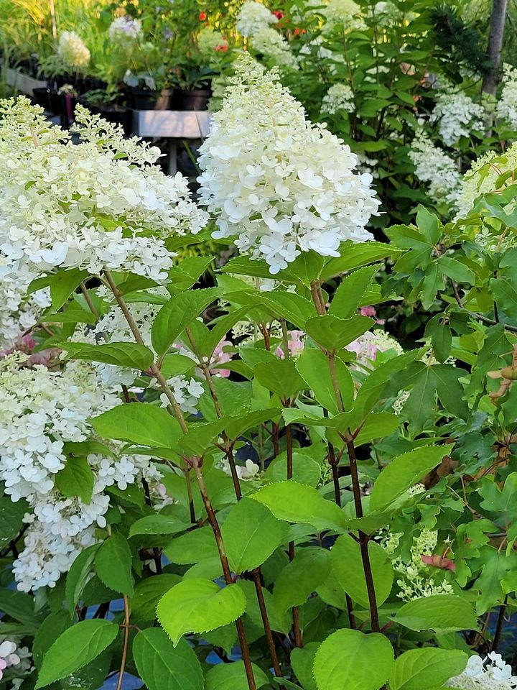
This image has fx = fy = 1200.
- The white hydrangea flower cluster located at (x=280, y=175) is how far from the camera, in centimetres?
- 112.0cm
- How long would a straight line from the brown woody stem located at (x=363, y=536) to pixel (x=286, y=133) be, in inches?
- 15.5in
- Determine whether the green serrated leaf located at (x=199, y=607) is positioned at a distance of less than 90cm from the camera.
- No
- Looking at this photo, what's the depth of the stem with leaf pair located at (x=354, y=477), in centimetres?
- 118.9cm
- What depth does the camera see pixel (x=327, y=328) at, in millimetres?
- 1133mm
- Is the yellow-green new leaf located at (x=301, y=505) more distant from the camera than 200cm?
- No
